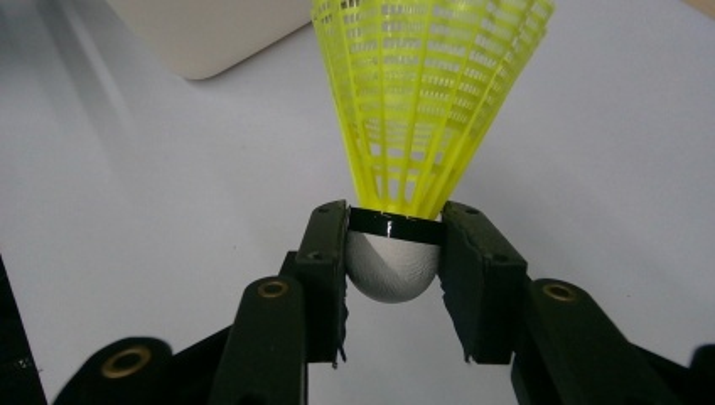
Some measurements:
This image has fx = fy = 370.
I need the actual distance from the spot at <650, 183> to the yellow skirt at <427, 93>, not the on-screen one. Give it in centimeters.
23.0 centimeters

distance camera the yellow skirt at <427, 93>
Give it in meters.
0.069 meters

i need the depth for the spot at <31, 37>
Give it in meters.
0.325 meters

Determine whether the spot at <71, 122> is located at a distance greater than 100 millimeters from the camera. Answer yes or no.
Yes

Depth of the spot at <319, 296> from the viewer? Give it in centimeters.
7.1 centimeters

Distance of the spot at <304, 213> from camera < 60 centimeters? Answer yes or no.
Yes

